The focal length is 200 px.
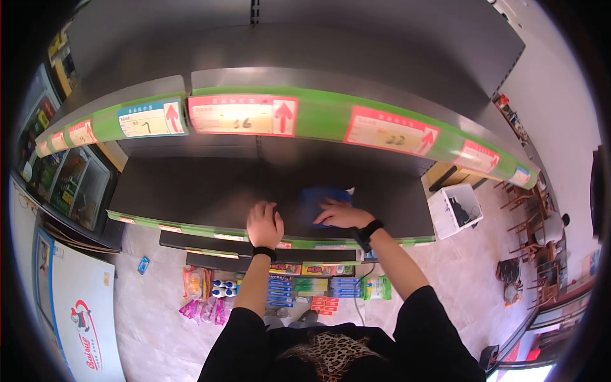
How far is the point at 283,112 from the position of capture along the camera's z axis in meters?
0.139

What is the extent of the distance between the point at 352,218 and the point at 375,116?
12.83 inches

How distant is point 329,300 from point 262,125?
1.315 meters

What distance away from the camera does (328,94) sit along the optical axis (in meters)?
0.129

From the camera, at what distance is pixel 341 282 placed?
1182mm

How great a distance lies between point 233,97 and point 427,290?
424mm

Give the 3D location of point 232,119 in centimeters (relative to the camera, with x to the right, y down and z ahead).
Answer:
(-6.2, -6.1, 14.0)

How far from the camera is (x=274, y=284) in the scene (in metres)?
1.221

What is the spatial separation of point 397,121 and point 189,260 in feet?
4.618

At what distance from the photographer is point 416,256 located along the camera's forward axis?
1483mm

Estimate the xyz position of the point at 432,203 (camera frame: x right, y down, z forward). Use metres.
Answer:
(1.165, 0.085, 1.589)

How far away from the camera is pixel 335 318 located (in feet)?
3.827

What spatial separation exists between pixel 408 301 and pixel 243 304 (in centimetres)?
31.0

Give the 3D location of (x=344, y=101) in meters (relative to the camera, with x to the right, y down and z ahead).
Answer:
(0.026, -0.070, 0.134)

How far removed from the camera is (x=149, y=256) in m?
1.142

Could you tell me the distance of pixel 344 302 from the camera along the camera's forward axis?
124.3 centimetres

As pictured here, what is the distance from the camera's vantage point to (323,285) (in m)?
1.232
